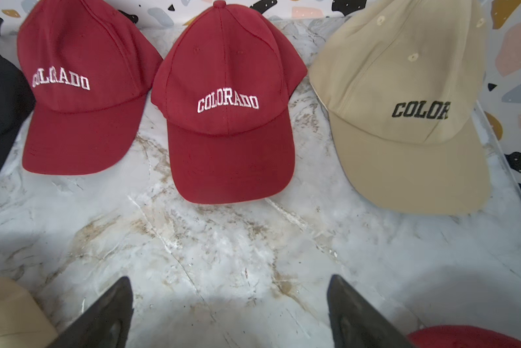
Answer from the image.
Query: If I'm looking through this camera, how far away is the tan cap at column 398, row 68? Answer in a sentence.
Result: It's about 24.6cm away.
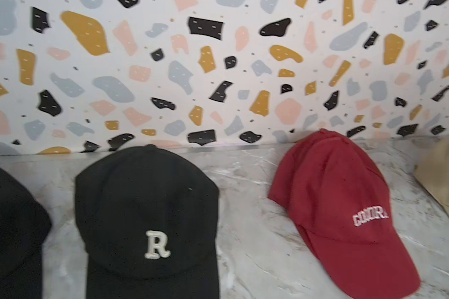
Query: If I'm looking through this camera, how far away is the red cap at column 329, row 187? Answer in a sentence.
Result: It's about 41.8cm away.
